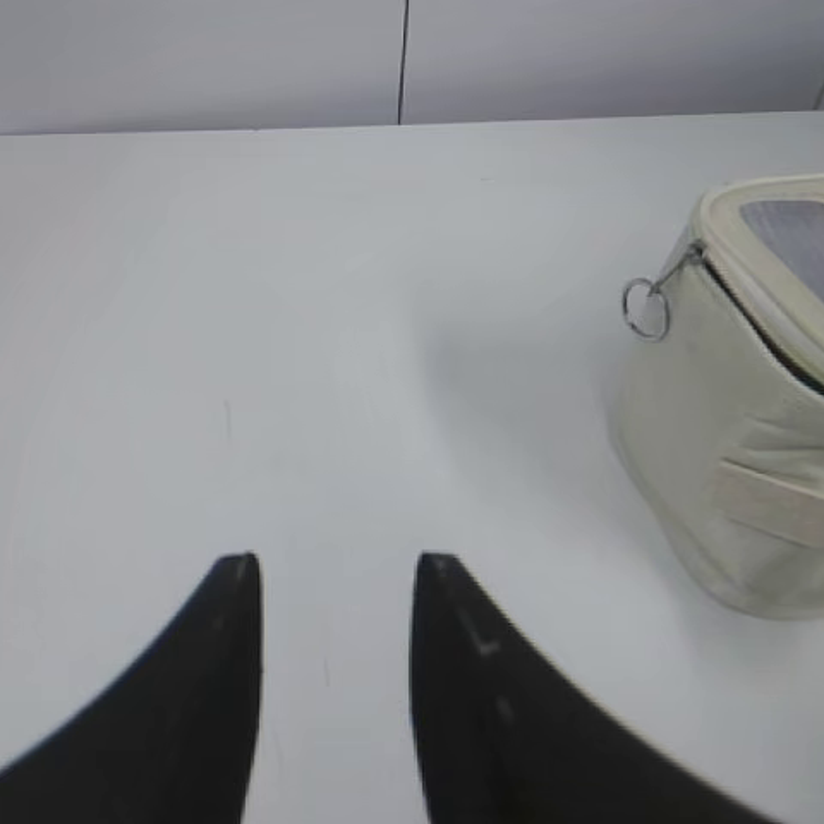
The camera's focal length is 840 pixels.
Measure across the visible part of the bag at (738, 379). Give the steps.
Physical size ≈ 18.9 cm
Endpoints: (738, 182), (738, 610)
Size in the image = 610 - 182 = 428 px
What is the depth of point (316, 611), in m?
0.376
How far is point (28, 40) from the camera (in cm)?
62.5
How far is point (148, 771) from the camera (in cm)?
6.8
